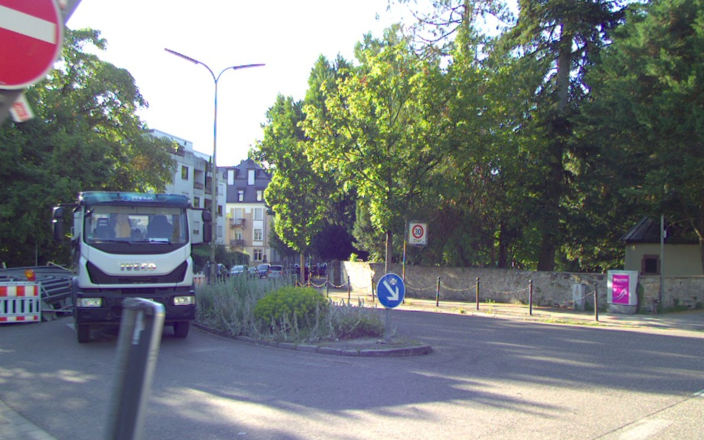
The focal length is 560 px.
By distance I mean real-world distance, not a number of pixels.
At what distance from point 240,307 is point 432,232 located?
48.0 ft

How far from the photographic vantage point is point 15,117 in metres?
20.2

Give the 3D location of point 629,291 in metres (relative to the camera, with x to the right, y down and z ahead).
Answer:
(8.17, 2.08, 17.62)

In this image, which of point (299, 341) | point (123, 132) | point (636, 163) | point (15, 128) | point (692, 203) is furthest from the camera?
point (123, 132)

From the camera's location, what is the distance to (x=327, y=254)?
45898 mm

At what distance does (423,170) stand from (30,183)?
46.3 feet

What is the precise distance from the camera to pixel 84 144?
21.1 m

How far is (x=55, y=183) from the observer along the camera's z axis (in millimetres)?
18571

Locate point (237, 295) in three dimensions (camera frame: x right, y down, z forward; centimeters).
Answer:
(-272, 174, 1316)

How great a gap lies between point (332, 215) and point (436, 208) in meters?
18.6

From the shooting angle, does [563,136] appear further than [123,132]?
No

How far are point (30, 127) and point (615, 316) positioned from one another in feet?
70.9

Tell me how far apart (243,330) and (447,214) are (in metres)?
15.5

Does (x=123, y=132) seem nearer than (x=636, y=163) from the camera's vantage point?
No

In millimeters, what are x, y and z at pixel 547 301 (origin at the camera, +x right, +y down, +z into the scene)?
(6792, 2754, 20508)

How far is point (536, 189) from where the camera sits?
2792 cm

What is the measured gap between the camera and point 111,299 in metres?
9.71

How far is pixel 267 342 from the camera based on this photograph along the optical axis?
1050 centimetres

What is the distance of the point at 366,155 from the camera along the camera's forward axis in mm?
22736

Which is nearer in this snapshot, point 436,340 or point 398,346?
point 398,346

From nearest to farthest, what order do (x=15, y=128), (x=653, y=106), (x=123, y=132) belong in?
1. (x=653, y=106)
2. (x=15, y=128)
3. (x=123, y=132)

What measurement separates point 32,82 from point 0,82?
0.14 metres

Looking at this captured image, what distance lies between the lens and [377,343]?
9617 mm
